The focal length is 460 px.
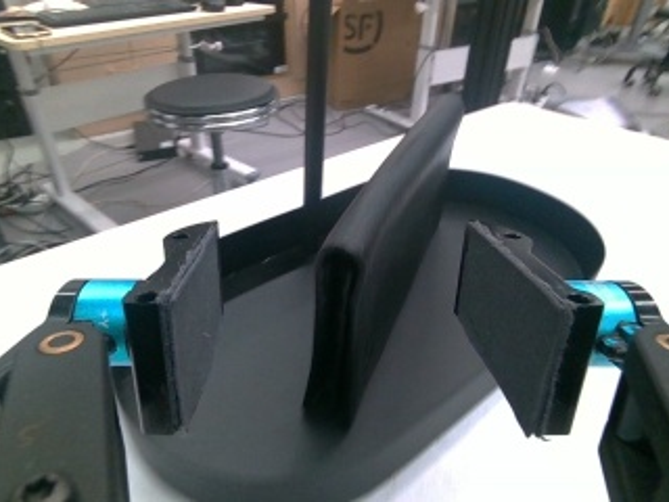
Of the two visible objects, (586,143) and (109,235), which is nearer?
(109,235)

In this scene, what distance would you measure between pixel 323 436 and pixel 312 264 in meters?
0.124

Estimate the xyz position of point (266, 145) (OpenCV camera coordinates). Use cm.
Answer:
(-32.6, -50.2, 214.1)

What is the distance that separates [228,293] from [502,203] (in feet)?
0.685

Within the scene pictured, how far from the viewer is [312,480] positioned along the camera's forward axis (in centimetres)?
15.5

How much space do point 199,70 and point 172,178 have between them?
17.53 inches

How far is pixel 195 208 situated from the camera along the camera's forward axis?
39.5cm

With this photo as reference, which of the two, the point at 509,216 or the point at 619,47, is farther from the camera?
the point at 619,47

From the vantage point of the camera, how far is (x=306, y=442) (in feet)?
0.632

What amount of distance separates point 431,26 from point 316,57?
2.082 m

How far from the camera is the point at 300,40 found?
2.703 meters

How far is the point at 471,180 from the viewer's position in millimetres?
350

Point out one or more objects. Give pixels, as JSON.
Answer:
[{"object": "wallet", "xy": [385, 260]}]

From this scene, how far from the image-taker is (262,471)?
0.181m

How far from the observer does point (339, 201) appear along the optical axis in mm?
318

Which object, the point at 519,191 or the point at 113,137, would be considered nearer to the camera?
the point at 519,191

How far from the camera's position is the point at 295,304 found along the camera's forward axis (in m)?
0.266

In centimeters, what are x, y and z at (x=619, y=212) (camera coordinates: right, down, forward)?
(22.1, -3.0, 36.8)
